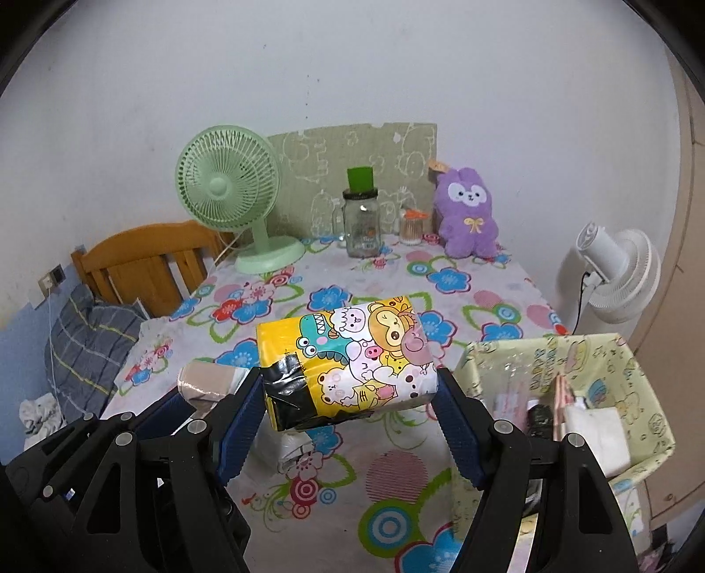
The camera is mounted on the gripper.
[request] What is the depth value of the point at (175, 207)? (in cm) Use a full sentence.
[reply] The z-distance from the camera to the point at (175, 207) is 66.2 cm.
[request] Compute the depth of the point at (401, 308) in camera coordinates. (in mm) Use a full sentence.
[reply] The camera is separated from the point at (401, 308) by 122 mm.
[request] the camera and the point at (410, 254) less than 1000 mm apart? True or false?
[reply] True.
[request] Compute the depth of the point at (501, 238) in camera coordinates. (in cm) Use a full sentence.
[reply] The point at (501, 238) appears at a camera distance of 64.7 cm.
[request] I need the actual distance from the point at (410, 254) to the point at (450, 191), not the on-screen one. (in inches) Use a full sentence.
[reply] The estimated distance from the point at (450, 191) to the point at (410, 254) is 6.7 in.
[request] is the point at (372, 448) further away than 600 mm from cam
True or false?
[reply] False.
